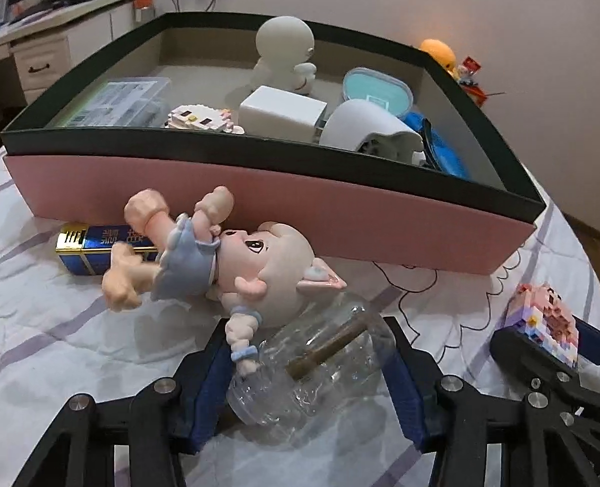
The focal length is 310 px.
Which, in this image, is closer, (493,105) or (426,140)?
(426,140)

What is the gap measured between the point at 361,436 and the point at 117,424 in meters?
0.09

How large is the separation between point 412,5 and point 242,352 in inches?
51.59

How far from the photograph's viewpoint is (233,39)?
25.5 cm

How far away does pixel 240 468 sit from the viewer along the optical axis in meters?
0.09

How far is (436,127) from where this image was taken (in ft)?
0.77

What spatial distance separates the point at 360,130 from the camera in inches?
5.49

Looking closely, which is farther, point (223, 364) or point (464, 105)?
point (464, 105)

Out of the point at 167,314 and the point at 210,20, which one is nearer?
the point at 167,314

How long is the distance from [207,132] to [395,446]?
138 mm

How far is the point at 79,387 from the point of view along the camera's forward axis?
0.09 m

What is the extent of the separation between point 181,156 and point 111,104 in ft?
0.31

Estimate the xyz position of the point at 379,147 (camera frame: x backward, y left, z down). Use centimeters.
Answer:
(-13.8, -3.8, -4.6)

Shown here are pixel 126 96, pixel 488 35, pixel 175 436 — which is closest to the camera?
pixel 175 436

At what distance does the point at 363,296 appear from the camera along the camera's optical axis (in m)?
0.14

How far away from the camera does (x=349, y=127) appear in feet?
0.48

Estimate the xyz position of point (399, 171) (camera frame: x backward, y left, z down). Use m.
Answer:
(-0.109, -0.037, -0.027)

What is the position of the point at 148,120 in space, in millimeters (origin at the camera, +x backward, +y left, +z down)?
(-156, 90, -73)

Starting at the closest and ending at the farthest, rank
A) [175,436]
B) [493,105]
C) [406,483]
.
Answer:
[175,436] < [406,483] < [493,105]

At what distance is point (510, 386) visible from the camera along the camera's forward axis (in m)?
0.12

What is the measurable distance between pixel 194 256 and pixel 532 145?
1.76m

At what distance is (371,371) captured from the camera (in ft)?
0.32

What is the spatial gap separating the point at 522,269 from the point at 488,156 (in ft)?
0.26
